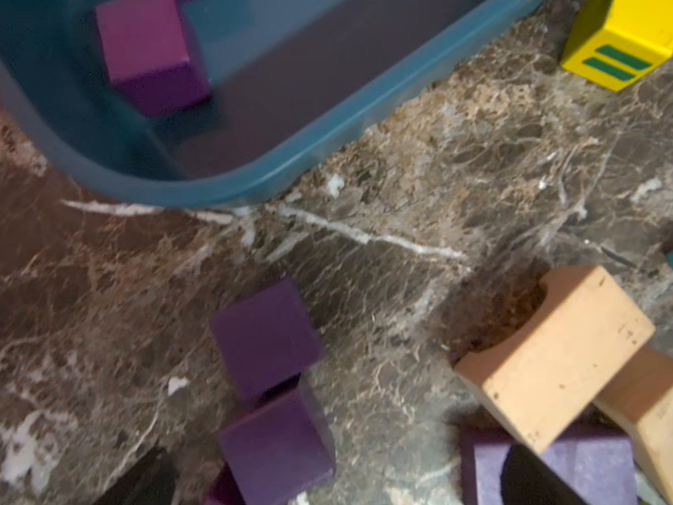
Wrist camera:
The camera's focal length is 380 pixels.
To centre the yellow cube at <625, 34>, which direction would be productive to pan, left or right? Answer: right
To stop the yellow cube at <625, 34> from being pushed sideways into the purple cube at <263, 332>, which side of the yellow cube at <625, 34> should a stopper go on, right or left, as the camera sees it? Answer: left
